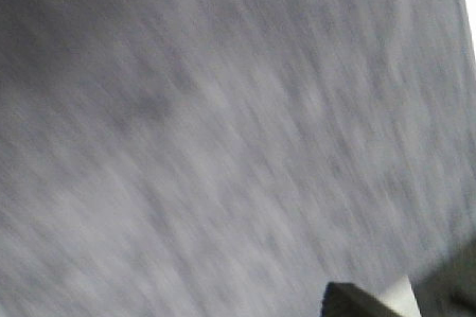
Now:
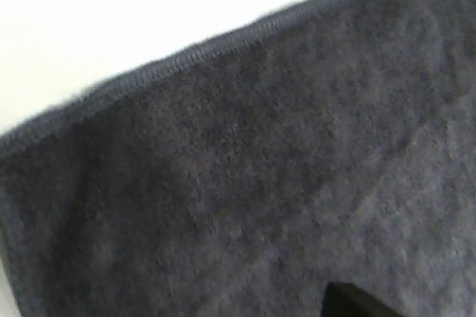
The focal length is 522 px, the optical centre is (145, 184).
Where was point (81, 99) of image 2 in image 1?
out of view
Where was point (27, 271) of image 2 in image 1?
out of view
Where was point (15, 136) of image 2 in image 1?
out of view
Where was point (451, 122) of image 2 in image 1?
out of view
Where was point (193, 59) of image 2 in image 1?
out of view
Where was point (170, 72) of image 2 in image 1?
out of view
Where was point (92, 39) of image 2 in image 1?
out of view
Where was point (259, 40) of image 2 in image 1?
out of view
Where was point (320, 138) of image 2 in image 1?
out of view
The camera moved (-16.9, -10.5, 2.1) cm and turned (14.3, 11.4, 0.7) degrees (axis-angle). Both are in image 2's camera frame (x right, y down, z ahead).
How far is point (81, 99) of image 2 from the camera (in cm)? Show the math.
In image 1: out of view, so can't triangulate
Depth by eye ~ 15.4 cm
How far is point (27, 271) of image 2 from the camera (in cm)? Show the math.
In image 1: out of view, so can't triangulate
Depth by eye ~ 14.4 cm
